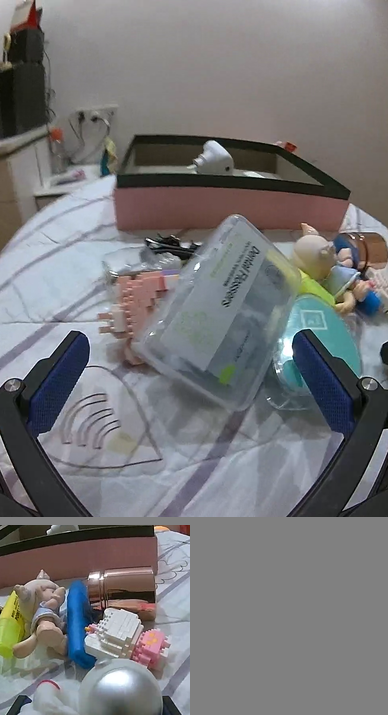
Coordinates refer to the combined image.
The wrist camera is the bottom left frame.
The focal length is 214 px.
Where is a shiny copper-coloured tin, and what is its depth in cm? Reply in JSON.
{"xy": [124, 588], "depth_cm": 15.5}
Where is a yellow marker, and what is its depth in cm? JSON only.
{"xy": [10, 626], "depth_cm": 16.4}
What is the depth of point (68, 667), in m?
0.151
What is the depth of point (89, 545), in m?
0.220
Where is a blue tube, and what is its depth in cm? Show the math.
Location: (78, 623)
Endpoints: (66, 625), (89, 624)
Span in pixels = √((89 - 66)² + (625 - 624)²) = 23 px
Actual span ≈ 1.7 cm
Depth = focal length · actual span / span in pixels = 214 · 1.7 / 23 = 15.8 cm
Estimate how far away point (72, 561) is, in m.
0.236
